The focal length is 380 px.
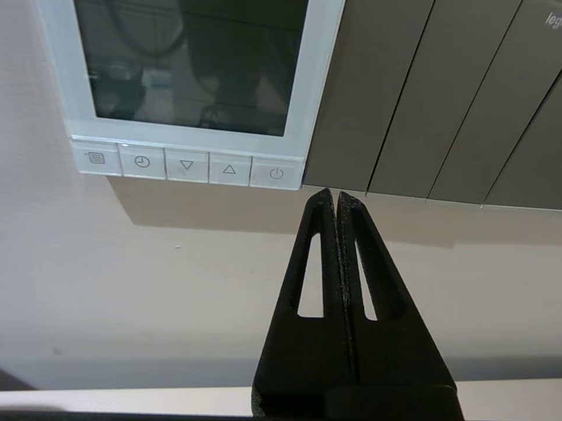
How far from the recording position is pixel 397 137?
14.6 cm

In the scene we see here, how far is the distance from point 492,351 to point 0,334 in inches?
14.67

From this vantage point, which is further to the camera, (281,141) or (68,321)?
(68,321)

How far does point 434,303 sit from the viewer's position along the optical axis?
259 millimetres

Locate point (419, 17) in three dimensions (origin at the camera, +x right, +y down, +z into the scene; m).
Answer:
(0.044, -0.061, 0.119)

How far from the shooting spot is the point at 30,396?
0.245 meters

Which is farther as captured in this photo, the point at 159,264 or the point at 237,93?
the point at 159,264

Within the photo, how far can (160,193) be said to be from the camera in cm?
17.8

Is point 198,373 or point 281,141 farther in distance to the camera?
point 198,373

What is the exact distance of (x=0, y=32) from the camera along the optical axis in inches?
5.04

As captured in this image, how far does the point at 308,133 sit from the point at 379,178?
0.039 metres

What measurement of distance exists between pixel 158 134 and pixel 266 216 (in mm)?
71

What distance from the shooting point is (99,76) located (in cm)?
12.3

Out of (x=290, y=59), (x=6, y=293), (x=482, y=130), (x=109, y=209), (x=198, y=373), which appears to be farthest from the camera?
(x=198, y=373)

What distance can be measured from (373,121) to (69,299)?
20.1 centimetres

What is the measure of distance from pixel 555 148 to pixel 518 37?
57 millimetres

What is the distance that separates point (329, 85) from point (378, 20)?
0.025 m

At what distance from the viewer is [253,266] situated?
219 mm

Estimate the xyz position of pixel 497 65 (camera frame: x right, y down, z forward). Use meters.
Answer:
(0.076, -0.051, 0.129)

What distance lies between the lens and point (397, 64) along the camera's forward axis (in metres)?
0.128

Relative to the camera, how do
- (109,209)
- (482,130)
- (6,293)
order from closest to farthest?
(482,130) < (109,209) < (6,293)

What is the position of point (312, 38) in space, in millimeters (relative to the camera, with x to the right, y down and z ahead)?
(10, -53, 118)

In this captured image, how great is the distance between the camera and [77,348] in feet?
0.888
